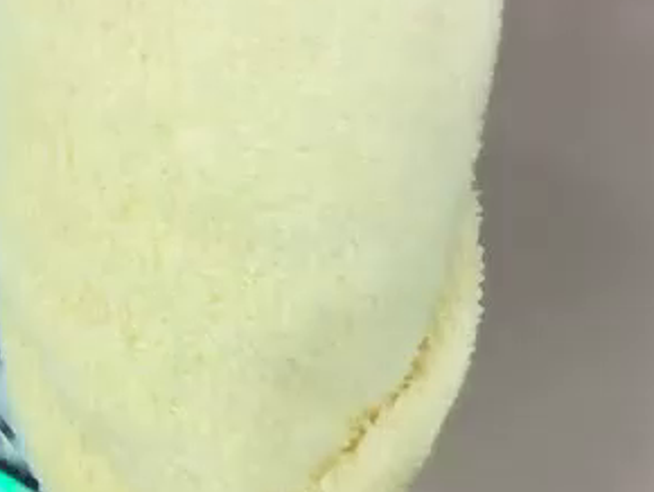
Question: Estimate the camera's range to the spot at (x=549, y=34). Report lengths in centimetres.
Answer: The spot at (x=549, y=34) sits about 27.2 centimetres away.

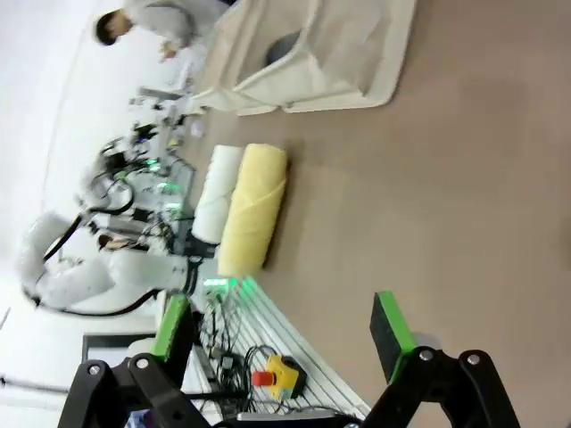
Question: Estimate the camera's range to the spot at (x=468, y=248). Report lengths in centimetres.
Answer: The spot at (x=468, y=248) sits about 24.5 centimetres away.

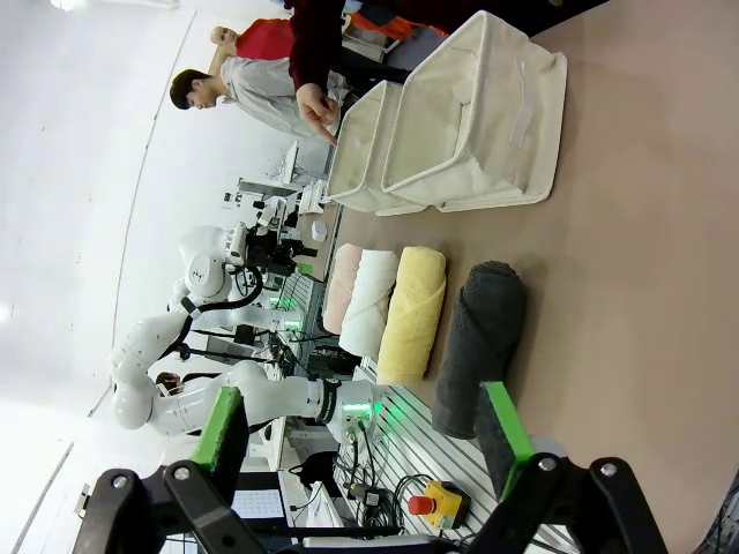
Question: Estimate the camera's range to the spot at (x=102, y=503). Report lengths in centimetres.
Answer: The spot at (x=102, y=503) sits about 7.4 centimetres away.

